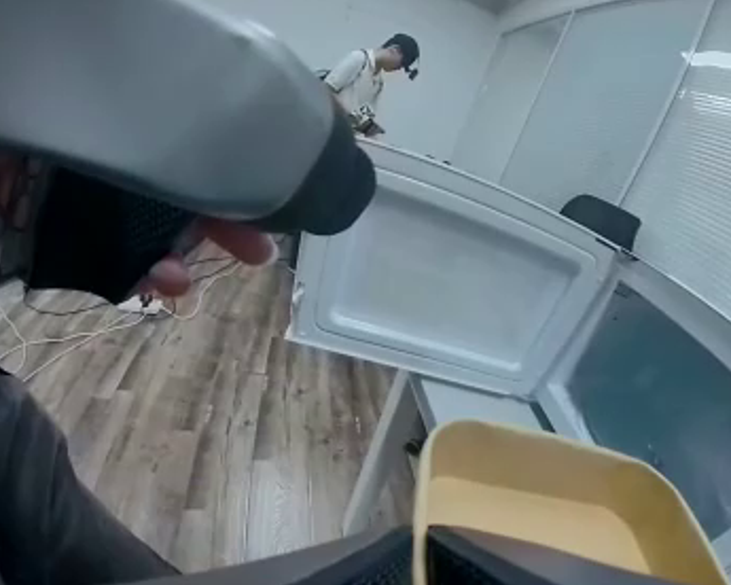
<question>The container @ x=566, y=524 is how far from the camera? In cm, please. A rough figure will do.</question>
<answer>approximately 12 cm</answer>
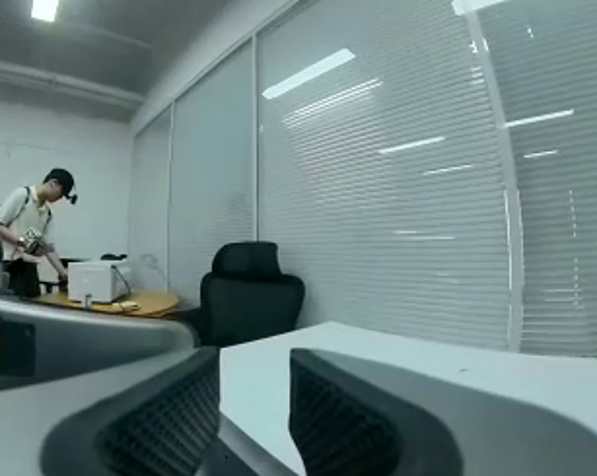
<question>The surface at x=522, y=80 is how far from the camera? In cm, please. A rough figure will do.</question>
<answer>approximately 68 cm</answer>
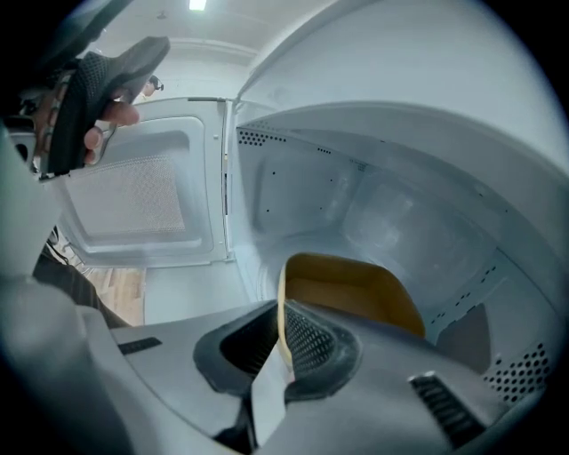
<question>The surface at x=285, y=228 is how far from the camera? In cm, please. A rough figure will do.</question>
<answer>approximately 26 cm</answer>
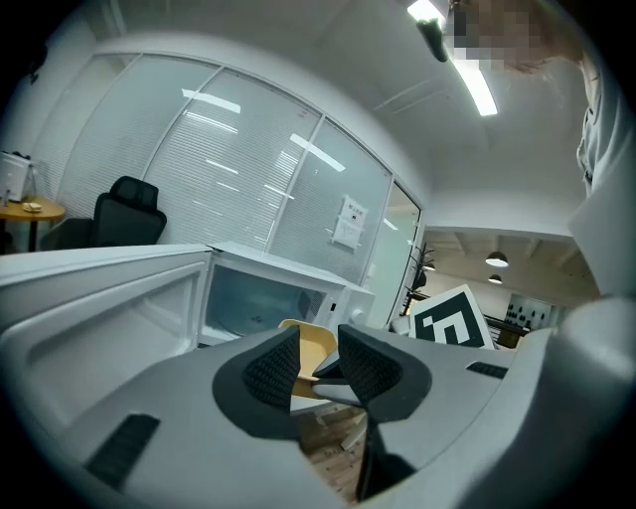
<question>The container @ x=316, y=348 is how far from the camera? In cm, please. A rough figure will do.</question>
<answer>approximately 26 cm</answer>
